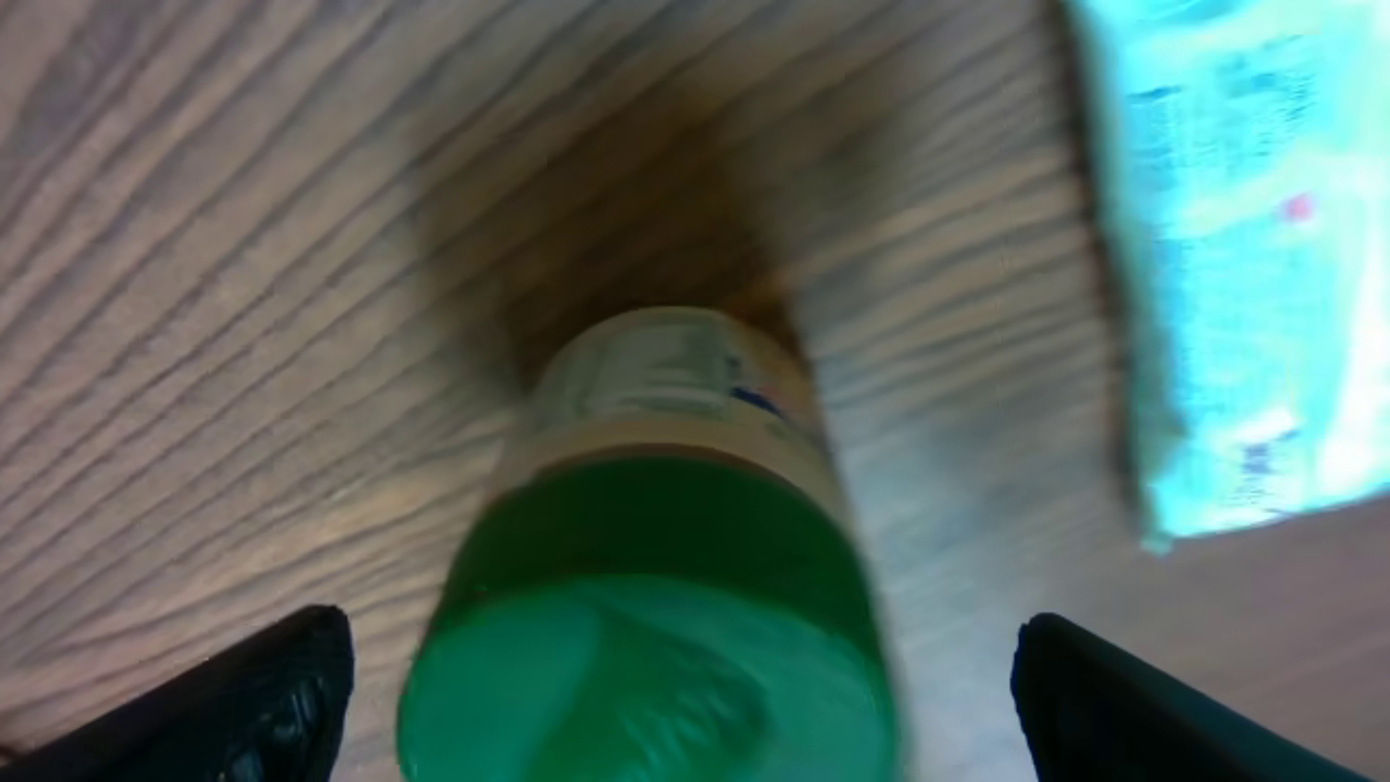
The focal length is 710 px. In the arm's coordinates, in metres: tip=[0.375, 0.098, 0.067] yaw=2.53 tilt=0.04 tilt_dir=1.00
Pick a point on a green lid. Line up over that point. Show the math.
Green lid: pixel (648, 650)
Where the gripper would land: (687, 646)
Gap right in the image ~ -0.005 m
Gap up in the image ~ 0.012 m
Image right, in the arm's axes = (cos(yaw), sin(yaw)) = (cos(2.53), sin(2.53)) = (-0.819, 0.574)
Image up, in the arm's axes = (-sin(yaw), cos(yaw)) = (-0.574, -0.819)
Move = gap right * image right + gap up * image up = -0.005 * (-0.819, 0.574) + 0.012 * (-0.574, -0.819) = (-0.003, -0.013) m
Target = tip + move = (0.375, 0.098) + (-0.003, -0.013) = (0.372, 0.085) m
Distance to move = sqrt((-0.003)**2 + (-0.013)**2) = 0.013 m
Lined up to begin with (within 0.02 m)? 0.013 < 0.02, so yes
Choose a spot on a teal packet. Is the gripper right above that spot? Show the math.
Teal packet: pixel (1239, 101)
Where the gripper would land: (687, 646)
Gap right in the image ~ 0.086 m
Gap up in the image ~ 0.065 m
Image right, in the arm's axes = (cos(yaw), sin(yaw)) = (cos(2.53), sin(2.53)) = (-0.819, 0.574)
Image up, in the arm's axes = (-sin(yaw), cos(yaw)) = (-0.574, -0.819)
Move = gap right * image right + gap up * image up = 0.086 * (-0.819, 0.574) + 0.065 * (-0.574, -0.819) = (-0.108, -0.004) m
Target = tip + move = (0.375, 0.098) + (-0.108, -0.004) = (0.267, 0.094) m
Distance to move = sqrt((-0.108)**2 + (-0.004)**2) = 0.108 m
Lined up (within 0.02 m)? 0.108 >= 0.02, so no
